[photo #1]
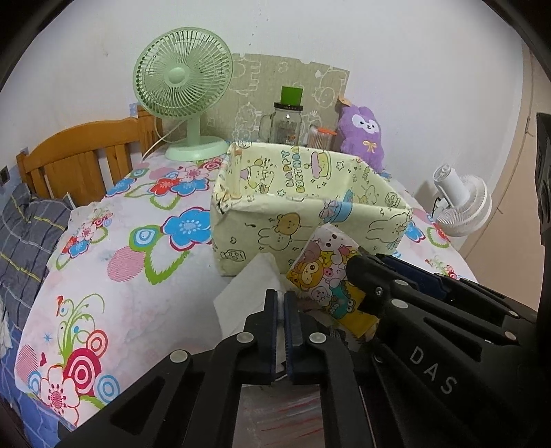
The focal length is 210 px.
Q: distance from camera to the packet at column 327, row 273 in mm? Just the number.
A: 149
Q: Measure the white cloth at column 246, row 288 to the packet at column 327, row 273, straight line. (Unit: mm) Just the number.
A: 64
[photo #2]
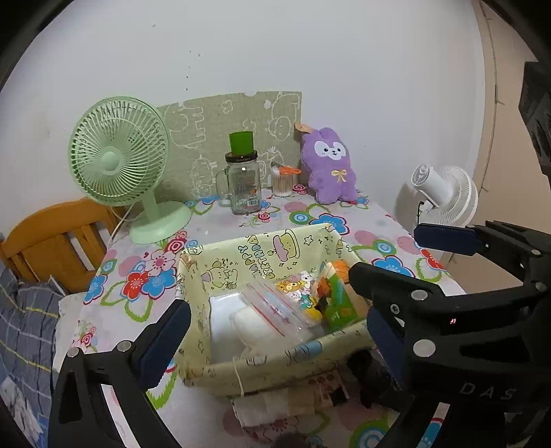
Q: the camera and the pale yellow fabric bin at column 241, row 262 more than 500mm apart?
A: Nope
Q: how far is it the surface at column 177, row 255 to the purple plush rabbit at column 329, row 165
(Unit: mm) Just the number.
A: 406
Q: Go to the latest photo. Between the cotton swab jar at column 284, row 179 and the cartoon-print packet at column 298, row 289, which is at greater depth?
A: cotton swab jar
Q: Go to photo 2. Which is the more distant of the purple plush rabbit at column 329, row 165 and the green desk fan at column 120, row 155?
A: purple plush rabbit
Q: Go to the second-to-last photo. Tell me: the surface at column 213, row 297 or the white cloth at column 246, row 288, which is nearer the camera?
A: white cloth at column 246, row 288
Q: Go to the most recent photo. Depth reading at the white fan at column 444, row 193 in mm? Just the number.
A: 566
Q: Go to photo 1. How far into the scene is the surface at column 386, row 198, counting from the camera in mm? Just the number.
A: 225
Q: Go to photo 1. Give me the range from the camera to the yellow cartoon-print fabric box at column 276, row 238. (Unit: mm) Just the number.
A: 182
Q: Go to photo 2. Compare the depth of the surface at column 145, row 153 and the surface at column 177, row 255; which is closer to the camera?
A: surface at column 145, row 153
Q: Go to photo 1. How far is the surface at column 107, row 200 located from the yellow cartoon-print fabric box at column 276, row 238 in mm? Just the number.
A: 353
